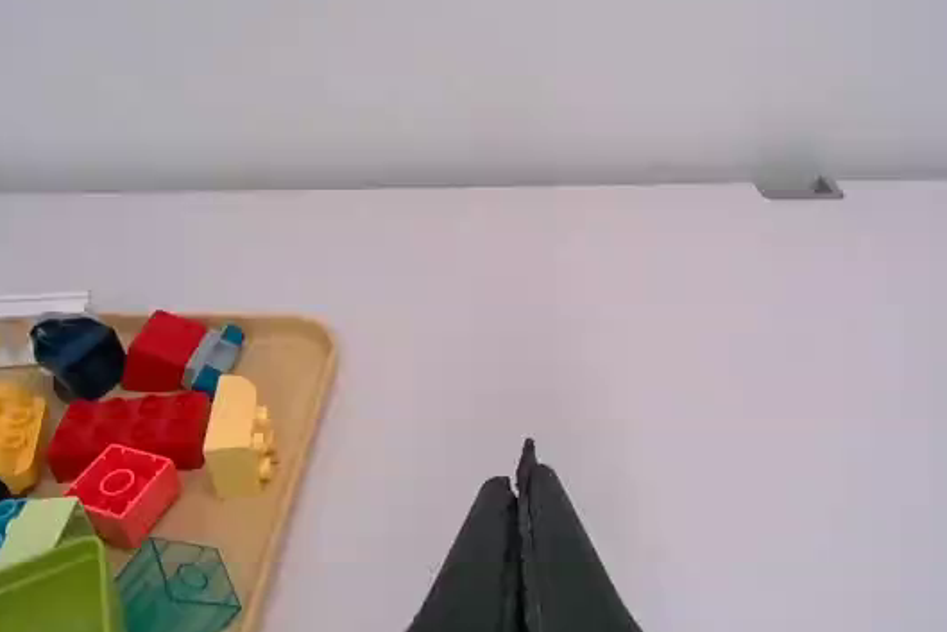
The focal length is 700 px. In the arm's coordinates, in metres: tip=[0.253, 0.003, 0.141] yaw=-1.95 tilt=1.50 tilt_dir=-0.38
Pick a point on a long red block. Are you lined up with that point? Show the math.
Long red block: at (127, 430)
Where the gripper would land if lowered vertically: below the picture
Gap right in the picture: about -0.178 m
Gap up in the picture: about 0.168 m
Picture right, in the arm's axes = (cos(yaw), sin(yaw)) = (cos(-1.95), sin(-1.95)) = (-0.370, -0.929)
Picture up, in the arm's axes = (-sin(yaw), cos(yaw)) = (0.929, -0.370)
Move = gap right * picture right + gap up * picture up = -0.178 * (-0.370, -0.929) + 0.168 * (0.929, -0.370) = (0.222, 0.103) m
Target = tip + move = (0.253, 0.003) + (0.222, 0.103) = (0.475, 0.106) m
Length of the move = sqrt(0.222^2 + 0.103^2) = 0.245 m
Lined up (within 0.02 m)? 0.245 >= 0.02, so no
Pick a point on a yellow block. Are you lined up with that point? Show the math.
Yellow block: at (235, 437)
Where the gripper would land if lowered vertically: below the picture
Gap right in the picture: about -0.122 m
Gap up in the picture: about 0.155 m
Picture right, in the arm's axes = (cos(yaw), sin(yaw)) = (cos(-1.95), sin(-1.95)) = (-0.370, -0.929)
Picture up, in the arm's axes = (-sin(yaw), cos(yaw)) = (0.929, -0.370)
Move = gap right * picture right + gap up * picture up = -0.122 * (-0.370, -0.929) + 0.155 * (0.929, -0.370) = (0.189, 0.056) m
Target = tip + move = (0.253, 0.003) + (0.189, 0.056) = (0.442, 0.059) m
Length of the move = sqrt(0.189^2 + 0.056^2) = 0.197 m
Lined up (within 0.02 m)? 0.197 >= 0.02, so no
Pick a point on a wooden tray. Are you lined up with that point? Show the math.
Wooden tray: at (310, 357)
Where the gripper would land if lowered vertically: below the picture
Gap right in the picture: about -0.116 m
Gap up in the picture: about 0.245 m
Picture right, in the arm's axes = (cos(yaw), sin(yaw)) = (cos(-1.95), sin(-1.95)) = (-0.370, -0.929)
Picture up, in the arm's axes = (-sin(yaw), cos(yaw)) = (0.929, -0.370)
Move = gap right * picture right + gap up * picture up = -0.116 * (-0.370, -0.929) + 0.245 * (0.929, -0.370) = (0.271, 0.017) m
Target = tip + move = (0.253, 0.003) + (0.271, 0.017) = (0.524, 0.020) m
Length of the move = sqrt(0.271^2 + 0.017^2) = 0.272 m
Lined up (within 0.02 m)? 0.272 >= 0.02, so no
